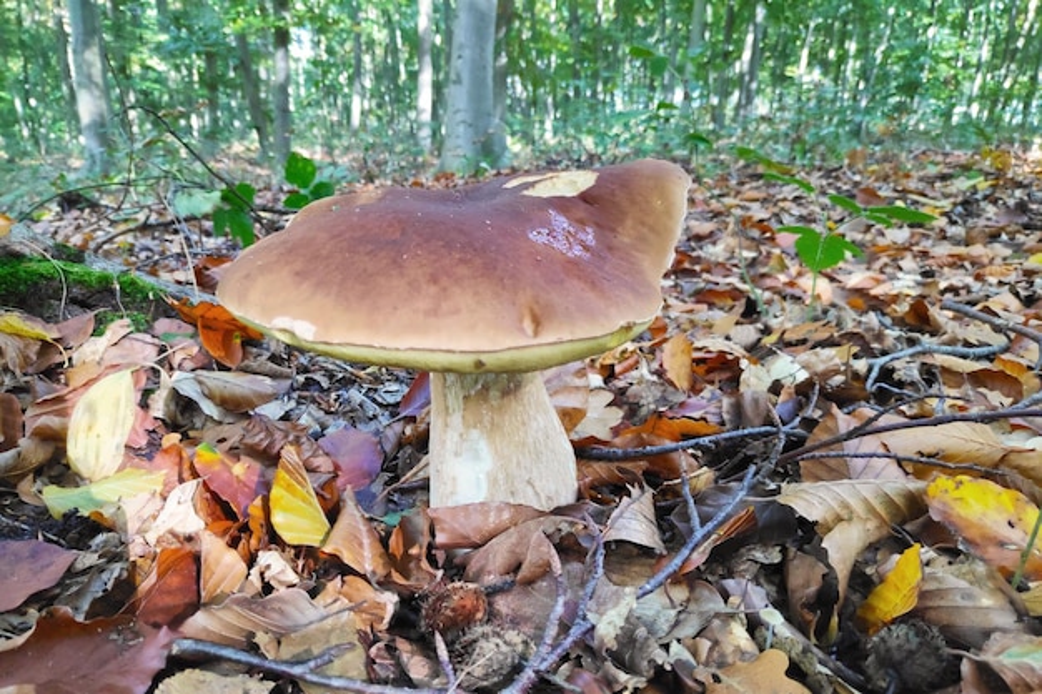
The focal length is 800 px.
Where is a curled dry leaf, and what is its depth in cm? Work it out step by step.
Pixel: (253, 618)
Edges: (180, 629), (322, 608)
Size in pixels = √((322 − 180)² + (629 − 608)²) = 144 px
Actual size ≈ 5.0 cm
Distance from the camera = focal length × actual size / size in pixels = 800 × 5.0 / 144 = 27.8 cm
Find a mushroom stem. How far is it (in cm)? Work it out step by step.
Pixel: (498, 441)
Edges: (431, 396), (575, 493)
Size in pixels = √((575 − 431)² + (493 − 396)²) = 174 px
Actual size ≈ 7.5 cm
Distance from the camera = focal length × actual size / size in pixels = 800 × 7.5 / 174 = 34.5 cm
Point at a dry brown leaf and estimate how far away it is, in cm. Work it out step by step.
Pixel: (856, 503)
Edges: (776, 500), (924, 503)
Size in pixels = √((924 − 776)² + (503 − 500)²) = 148 px
Actual size ≈ 6.0 cm
Distance from the camera = focal length × actual size / size in pixels = 800 × 6.0 / 148 = 32.4 cm
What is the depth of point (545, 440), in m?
0.360
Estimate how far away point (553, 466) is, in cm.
35.9
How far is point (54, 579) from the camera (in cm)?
28.5
